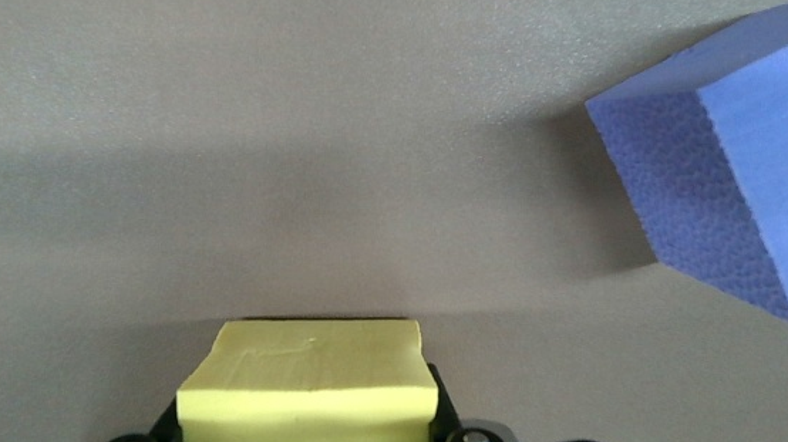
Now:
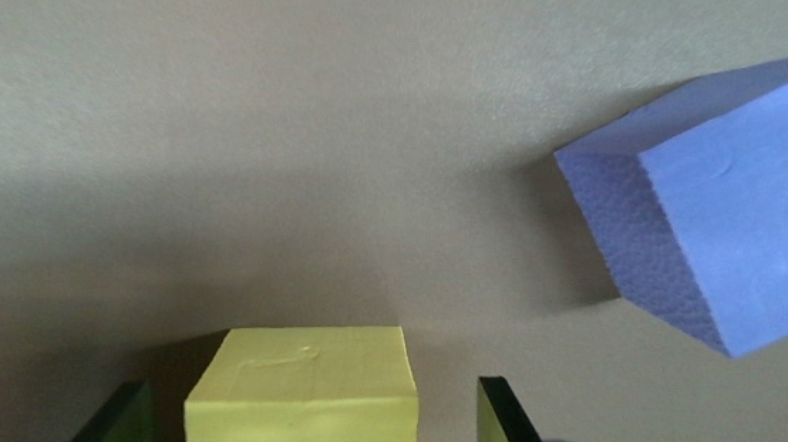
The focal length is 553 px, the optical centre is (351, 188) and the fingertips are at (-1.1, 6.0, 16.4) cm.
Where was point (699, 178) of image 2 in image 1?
[769, 118]
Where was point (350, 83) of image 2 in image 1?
[357, 26]
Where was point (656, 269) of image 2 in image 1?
[707, 227]
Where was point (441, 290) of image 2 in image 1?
[460, 256]
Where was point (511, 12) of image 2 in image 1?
out of view
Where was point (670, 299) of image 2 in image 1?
[723, 260]
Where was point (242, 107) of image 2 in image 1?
[237, 55]
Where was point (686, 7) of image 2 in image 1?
out of view
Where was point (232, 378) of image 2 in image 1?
[232, 367]
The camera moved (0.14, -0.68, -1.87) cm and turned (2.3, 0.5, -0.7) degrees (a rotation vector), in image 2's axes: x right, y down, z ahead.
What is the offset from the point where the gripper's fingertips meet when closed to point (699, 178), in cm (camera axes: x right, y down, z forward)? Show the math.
Match in image 1: (769, 118)
Lens distortion: small
With the camera's turn undone = (769, 118) rotated by (-2.3, -0.5, 0.7) degrees = (760, 146)
Shift in x = 760 - 699 = 61 px
Pixels from centre = 760 - 351 = 409 px
Depth = (focal length · move right - pixels from centre · move ahead) / shift = (553 · 0.14 - 409 · (-1.87)) / 61 = (77.42 - (-764.83)) / 61 = 842.25 / 61 = 13.8 cm
Right of the camera = (x - centre x) · depth / focal length = (699 - 351) · 13.8 / 553 = 8.7 cm
Down from the camera = (y - centre y) · depth / focal length = (178 - 188) · 13.8 / 553 = -0.2 cm
From the fingertips = (right, down, depth) - fingertips = (8.7, -0.2, 13.8) - (-1.1, 6.0, 16.4) = (9.8, -6.2, -2.6) cm
Between the fingers? no
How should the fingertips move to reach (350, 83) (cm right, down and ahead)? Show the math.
Match in image 1: (357, 26)
Lens distortion: small
With the camera's turn undone = (357, 26) rotated by (-2.3, -0.5, 0.7) degrees = (354, 50)
Shift in y = 50 - 83 = -33 px
Pixels from centre = 50 - 188 = -138 px
Depth = (focal length · move down - pixels from centre · move ahead) / shift = (553 · (-0.68) - (-138) · (-1.87)) / (-33) = (-376.04 - 258.06) / (-33) = -634.1 / (-33) = 19.2 cm
Right of the camera = (x - centre x) · depth / focal length = (350 - 351) · 19.2 / 553 = 0.0 cm
Down from the camera = (y - centre y) · depth / focal length = (83 - 188) · 19.2 / 553 = -3.6 cm
From the fingertips = (right, down, depth) - fingertips = (0.0, -3.6, 19.2) - (-1.1, 6.0, 16.4) = (1.1, -9.6, 2.8) cm
Between the fingers? no
